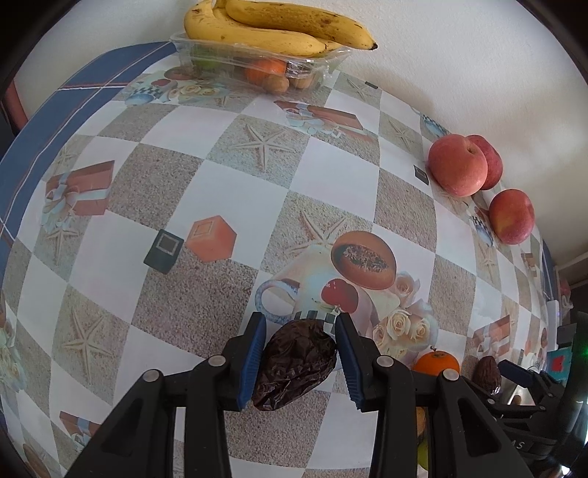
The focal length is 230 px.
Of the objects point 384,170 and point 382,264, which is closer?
point 382,264

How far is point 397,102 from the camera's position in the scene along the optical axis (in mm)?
252

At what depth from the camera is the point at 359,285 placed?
0.151 m

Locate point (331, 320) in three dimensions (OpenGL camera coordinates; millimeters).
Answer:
(22, -40, -140)

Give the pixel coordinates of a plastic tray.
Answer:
(220, 55)

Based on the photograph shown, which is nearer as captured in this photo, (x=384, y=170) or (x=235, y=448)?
(x=235, y=448)

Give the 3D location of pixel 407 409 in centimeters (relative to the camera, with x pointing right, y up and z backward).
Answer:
(3.3, -4.6, -5.1)

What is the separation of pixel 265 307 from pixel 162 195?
10.5cm

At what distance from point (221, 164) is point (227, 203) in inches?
1.35

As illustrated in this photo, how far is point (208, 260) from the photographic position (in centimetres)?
13.1

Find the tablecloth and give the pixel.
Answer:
(206, 191)

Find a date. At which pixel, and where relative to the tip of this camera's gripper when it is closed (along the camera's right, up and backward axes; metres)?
(294, 367), offset (-0.001, -0.018, 0.029)

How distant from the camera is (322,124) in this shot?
191 mm

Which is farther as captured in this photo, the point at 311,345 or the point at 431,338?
the point at 431,338

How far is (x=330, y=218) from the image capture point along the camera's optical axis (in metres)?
0.158

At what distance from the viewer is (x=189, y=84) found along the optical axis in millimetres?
177

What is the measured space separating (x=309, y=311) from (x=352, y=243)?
57mm

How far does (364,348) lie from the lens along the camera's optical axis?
0.289 feet

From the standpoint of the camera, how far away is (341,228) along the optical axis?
158mm

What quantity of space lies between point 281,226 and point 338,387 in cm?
11.3
